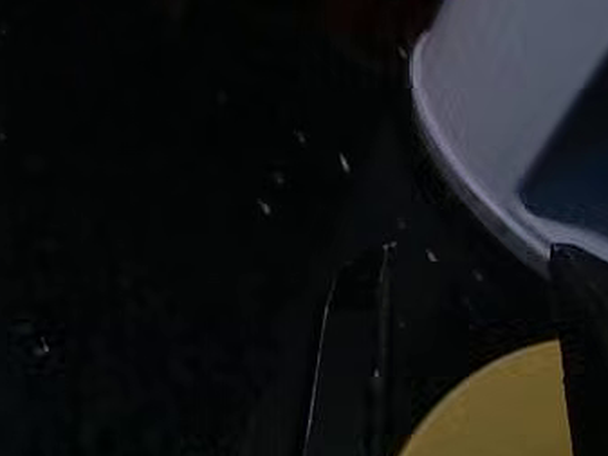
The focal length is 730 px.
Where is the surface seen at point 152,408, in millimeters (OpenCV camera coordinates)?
(-35, 42, 187)

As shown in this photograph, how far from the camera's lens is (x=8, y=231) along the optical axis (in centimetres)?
21.1

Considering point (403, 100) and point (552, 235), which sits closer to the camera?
point (552, 235)

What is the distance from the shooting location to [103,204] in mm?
229

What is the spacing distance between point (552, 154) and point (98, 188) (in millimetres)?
151

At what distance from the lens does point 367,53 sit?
34.5cm

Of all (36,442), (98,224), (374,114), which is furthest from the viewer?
(374,114)

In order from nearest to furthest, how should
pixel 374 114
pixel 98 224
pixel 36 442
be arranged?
pixel 36 442 < pixel 98 224 < pixel 374 114

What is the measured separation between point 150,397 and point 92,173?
0.260 feet

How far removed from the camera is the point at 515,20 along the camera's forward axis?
0.807ft

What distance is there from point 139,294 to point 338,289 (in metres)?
0.129

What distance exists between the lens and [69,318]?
0.650 feet

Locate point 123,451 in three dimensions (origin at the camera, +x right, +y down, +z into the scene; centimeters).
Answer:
(-4.0, 5.0, 17.8)

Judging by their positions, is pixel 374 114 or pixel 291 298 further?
pixel 374 114

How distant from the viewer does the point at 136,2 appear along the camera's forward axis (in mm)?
312

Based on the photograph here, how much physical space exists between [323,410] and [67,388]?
0.125m

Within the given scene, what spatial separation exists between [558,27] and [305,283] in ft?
0.381

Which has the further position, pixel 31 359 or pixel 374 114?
pixel 374 114

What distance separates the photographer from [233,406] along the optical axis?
0.636 feet

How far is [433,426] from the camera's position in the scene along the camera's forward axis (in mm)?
182

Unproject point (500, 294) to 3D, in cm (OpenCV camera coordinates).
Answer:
(6.9, 2.3, 25.4)

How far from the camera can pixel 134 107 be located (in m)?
0.265

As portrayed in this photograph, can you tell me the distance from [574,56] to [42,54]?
18.3 centimetres
